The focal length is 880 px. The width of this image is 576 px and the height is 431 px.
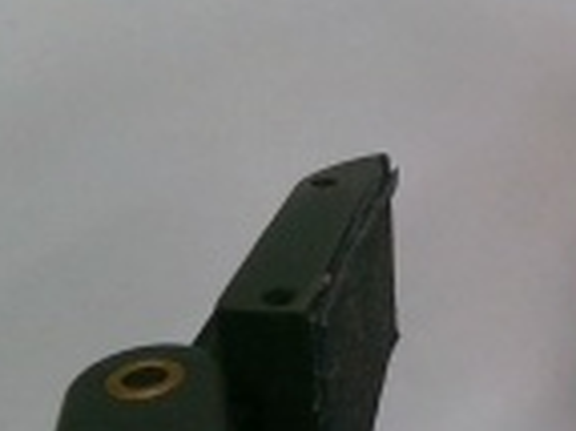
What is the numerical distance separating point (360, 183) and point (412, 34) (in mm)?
135

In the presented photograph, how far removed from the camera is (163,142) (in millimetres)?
212

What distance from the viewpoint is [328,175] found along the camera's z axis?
10.9 cm

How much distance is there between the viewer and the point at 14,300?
19.3cm

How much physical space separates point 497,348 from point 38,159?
108 mm

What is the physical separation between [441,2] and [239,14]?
0.05 m

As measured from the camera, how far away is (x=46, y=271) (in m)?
0.20

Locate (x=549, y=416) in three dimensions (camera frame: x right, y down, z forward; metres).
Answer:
(0.055, 0.043, 0.179)

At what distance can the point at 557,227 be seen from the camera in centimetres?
20.2

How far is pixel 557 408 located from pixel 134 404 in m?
0.13

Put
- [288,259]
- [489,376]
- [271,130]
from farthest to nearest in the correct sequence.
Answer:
[271,130]
[489,376]
[288,259]

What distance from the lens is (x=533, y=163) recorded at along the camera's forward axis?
0.21m

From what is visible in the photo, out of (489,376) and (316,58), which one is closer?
(489,376)

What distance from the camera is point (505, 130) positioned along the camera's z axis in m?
0.22

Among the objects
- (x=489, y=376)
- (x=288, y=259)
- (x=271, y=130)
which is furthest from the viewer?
(x=271, y=130)

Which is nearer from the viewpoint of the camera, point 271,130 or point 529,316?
point 529,316

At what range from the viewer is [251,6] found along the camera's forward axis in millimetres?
233

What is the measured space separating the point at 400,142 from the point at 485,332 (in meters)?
0.05

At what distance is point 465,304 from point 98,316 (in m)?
0.08

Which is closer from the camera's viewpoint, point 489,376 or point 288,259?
point 288,259

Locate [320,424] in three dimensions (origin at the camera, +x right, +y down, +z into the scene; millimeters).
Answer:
(3, 18, 79)

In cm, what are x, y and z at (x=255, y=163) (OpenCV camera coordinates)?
(-0.6, -1.2, 20.9)

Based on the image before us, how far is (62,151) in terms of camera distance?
0.21 metres
